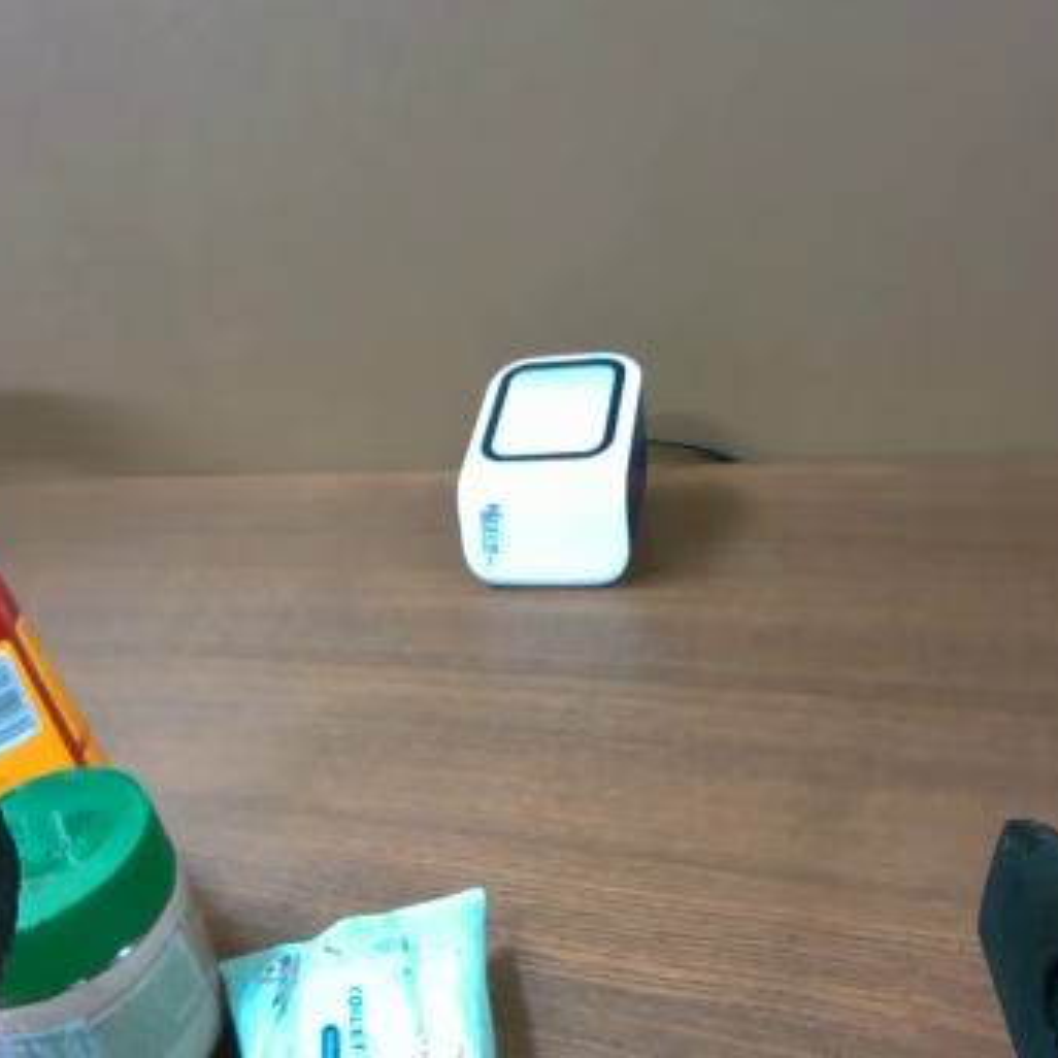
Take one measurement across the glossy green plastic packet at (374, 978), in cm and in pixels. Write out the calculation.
Actual size: about 7.2 cm
Opposite edges: (231, 988), (484, 972)
Size in pixels = sqrt((484 - 231)^2 + (988 - 972)^2) = 254 px
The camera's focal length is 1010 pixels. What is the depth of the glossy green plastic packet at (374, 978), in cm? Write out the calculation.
Distance from the camera = focal length * actual size / size in pixels = 1010 * 7.2 / 254 = 28.6 cm
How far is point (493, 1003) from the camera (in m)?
0.301
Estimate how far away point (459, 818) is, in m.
0.377
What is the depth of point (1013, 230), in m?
0.527
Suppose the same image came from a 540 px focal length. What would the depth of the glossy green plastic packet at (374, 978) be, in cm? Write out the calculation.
Distance from the camera = focal length * actual size / size in pixels = 540 * 7.2 / 254 = 15.3 cm
